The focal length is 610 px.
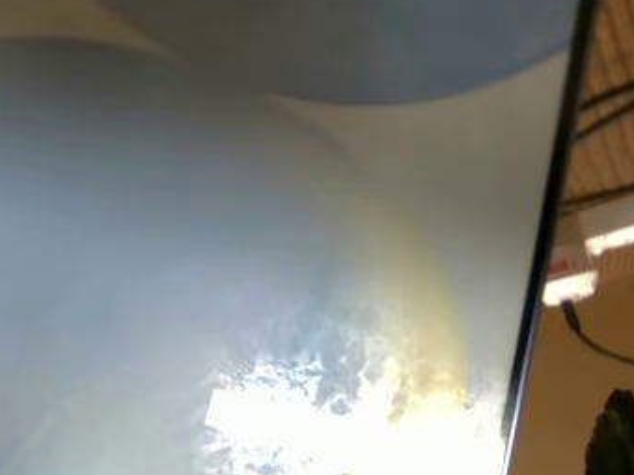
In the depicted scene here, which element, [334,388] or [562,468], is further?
[562,468]

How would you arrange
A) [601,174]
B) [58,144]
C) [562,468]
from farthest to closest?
1. [562,468]
2. [601,174]
3. [58,144]

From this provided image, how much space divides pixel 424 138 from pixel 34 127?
0.04 metres

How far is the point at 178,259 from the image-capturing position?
0.07 metres

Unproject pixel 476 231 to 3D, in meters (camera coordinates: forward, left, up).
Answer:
(0.067, -0.018, 0.001)

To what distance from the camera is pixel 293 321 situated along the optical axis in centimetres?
7.1

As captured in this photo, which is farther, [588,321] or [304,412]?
[588,321]

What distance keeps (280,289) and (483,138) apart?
2.7cm

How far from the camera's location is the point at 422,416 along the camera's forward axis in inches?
3.08

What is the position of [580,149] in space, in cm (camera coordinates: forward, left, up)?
(34.5, -15.1, 5.0)

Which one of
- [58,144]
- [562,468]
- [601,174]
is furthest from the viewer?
[562,468]

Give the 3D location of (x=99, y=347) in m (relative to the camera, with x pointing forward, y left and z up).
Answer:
(0.070, 0.025, -0.013)

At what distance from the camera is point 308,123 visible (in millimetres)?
60

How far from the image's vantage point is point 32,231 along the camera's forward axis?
63 millimetres

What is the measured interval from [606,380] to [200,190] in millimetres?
855

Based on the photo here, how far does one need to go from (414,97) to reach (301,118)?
0.038ft

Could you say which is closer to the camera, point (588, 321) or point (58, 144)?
point (58, 144)

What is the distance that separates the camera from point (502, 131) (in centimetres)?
6.2

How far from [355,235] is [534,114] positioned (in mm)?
22

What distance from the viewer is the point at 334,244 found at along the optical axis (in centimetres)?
6.7

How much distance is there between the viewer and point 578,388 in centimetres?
81.0

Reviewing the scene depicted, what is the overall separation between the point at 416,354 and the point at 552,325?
2.738 ft

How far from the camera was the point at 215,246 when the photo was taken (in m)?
0.07
